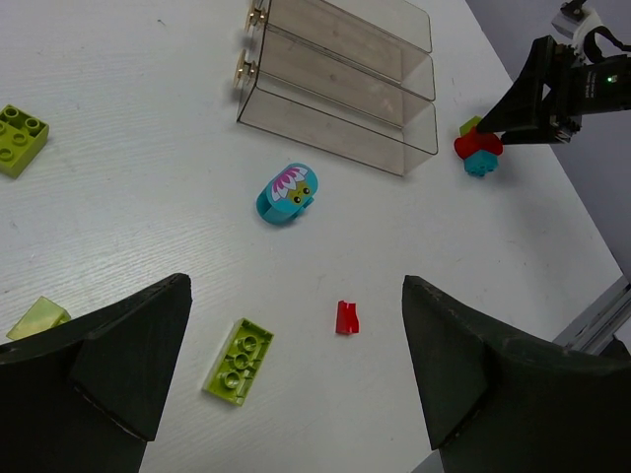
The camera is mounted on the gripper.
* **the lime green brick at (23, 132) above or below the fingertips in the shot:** above
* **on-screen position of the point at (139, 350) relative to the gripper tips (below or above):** below
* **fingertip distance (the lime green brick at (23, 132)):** 28.3 centimetres
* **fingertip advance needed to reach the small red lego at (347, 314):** 10.6 centimetres
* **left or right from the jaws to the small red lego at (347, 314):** right
